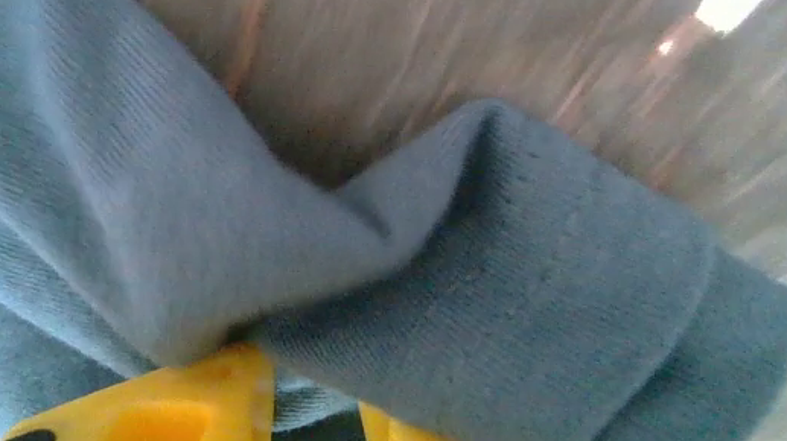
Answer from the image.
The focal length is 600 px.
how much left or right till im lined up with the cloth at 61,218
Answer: Just about 3.2 centimeters to the left.
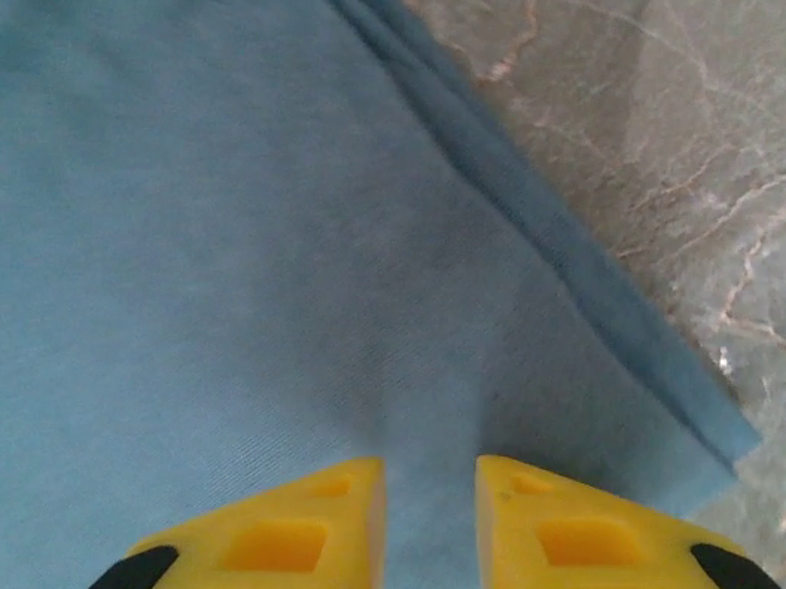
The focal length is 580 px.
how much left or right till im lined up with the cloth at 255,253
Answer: Just about 3.0 centimeters to the left.
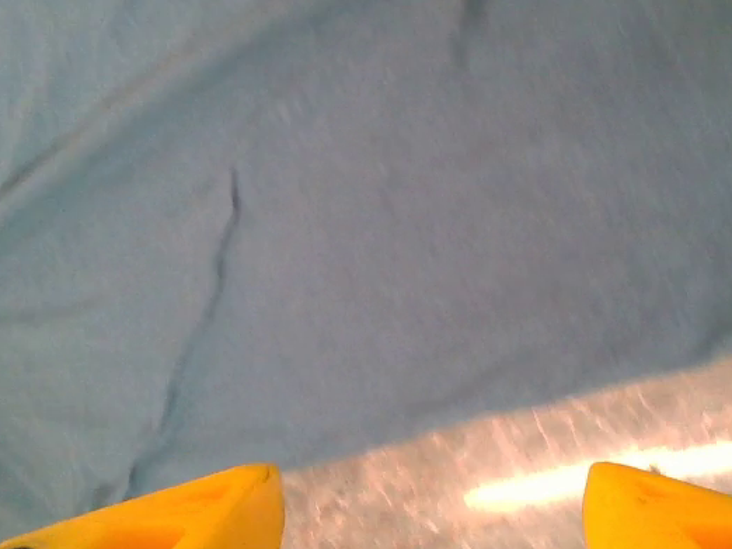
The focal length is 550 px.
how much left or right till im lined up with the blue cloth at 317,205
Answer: Just about 4.7 centimeters to the left.
